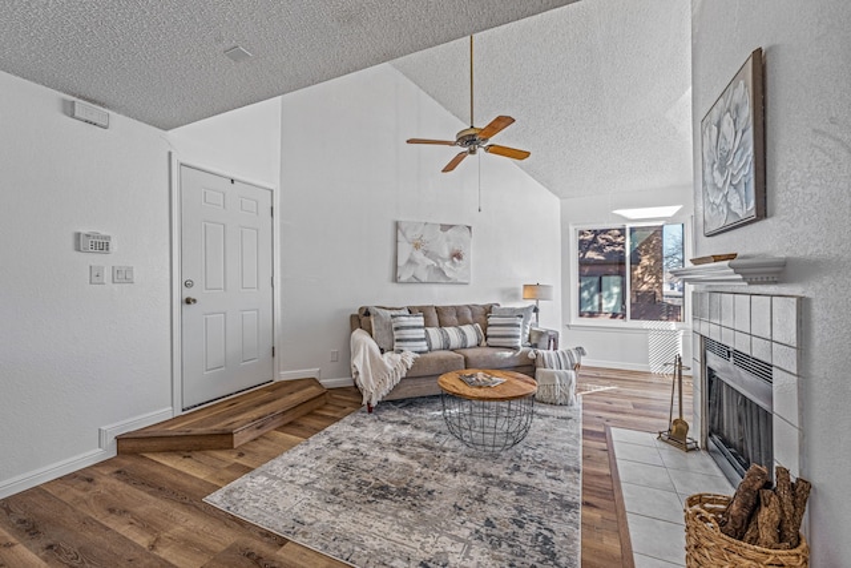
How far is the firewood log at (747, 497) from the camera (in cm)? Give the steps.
Opposite edges: (762, 466), (728, 536)
True size ≈ 27.8 cm
Size in the image = sqrt((762 - 728)^2 + (536 - 466)^2) = 78 px
Focal length ≈ 360 px
Depth = focal length * true size / size in the image = 360 * 27.8 / 78 = 128.3 cm
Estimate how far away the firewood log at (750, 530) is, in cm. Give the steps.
Opposite edges: (756, 512), (743, 541)
True size ≈ 10.5 cm
Size in the image = sqrt((756 - 743)^2 + (541 - 512)^2) = 32 px
Depth = focal length * true size / size in the image = 360 * 10.5 / 32 = 118.1 cm
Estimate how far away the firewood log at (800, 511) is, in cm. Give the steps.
Opposite edges: (796, 477), (796, 540)
True size ≈ 20.6 cm
Size in the image = 540 - 477 = 63 px
Depth = focal length * true size / size in the image = 360 * 20.6 / 63 = 117.7 cm
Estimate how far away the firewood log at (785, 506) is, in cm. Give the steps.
Opposite edges: (782, 467), (791, 548)
True size ≈ 27.4 cm
Size in the image = sqrt((791 - 782)^2 + (548 - 467)^2) = 81 px
Depth = focal length * true size / size in the image = 360 * 27.4 / 81 = 121.8 cm
